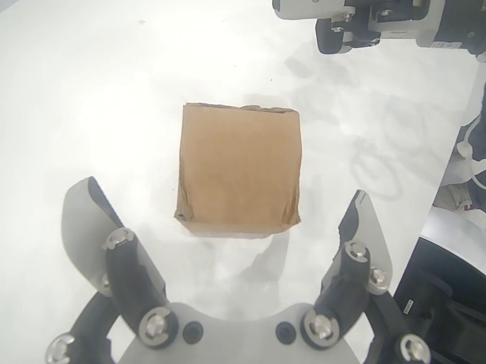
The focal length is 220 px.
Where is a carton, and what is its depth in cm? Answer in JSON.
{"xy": [237, 167], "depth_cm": 12.3}
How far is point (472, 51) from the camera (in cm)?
15.0
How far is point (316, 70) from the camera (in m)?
0.273
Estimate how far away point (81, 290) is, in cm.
18.3
